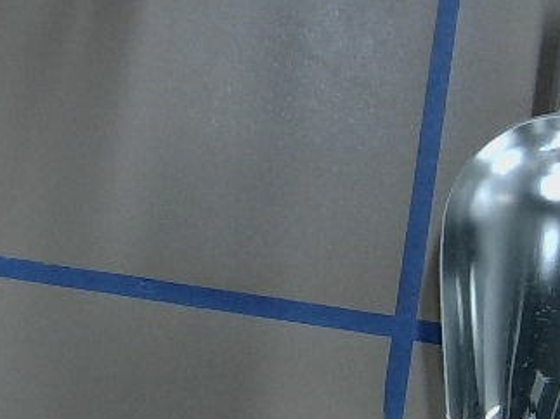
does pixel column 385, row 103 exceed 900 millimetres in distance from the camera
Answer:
nope
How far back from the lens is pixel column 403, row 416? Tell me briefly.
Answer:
It's roughly 361 millimetres from the lens.
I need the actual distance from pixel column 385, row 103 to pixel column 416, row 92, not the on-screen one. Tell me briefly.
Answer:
Estimated: 16 millimetres.
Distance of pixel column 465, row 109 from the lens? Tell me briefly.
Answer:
394 millimetres, roughly.
